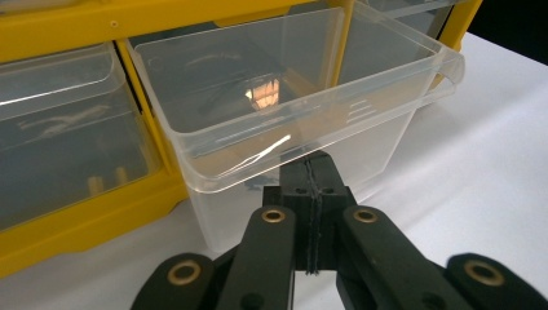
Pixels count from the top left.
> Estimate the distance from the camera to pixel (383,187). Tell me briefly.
By my estimate, pixel (383,187) is 197 mm from the camera.
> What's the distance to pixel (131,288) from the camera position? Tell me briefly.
Pixel (131,288) appears at a camera distance of 147 mm.
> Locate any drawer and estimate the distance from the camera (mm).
(284,123), 80 mm
